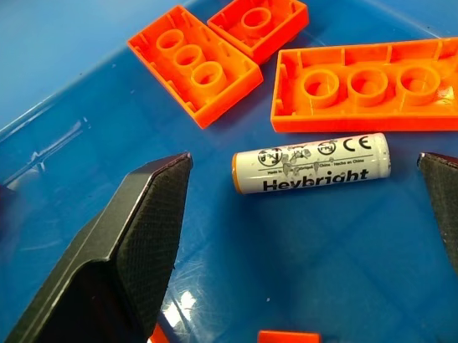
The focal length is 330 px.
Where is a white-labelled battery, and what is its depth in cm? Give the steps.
Position in the image: (311, 163)
Edge pixels: (233, 175), (389, 154)
Size in the image = sqrt((389 - 233)^2 + (175 - 154)^2) = 157 px
True size ≈ 4.8 cm
Distance from the camera = focal length * true size / size in the image = 330 * 4.8 / 157 = 10.1 cm
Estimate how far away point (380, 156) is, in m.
0.10
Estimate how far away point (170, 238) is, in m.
0.08
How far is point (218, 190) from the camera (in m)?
0.12
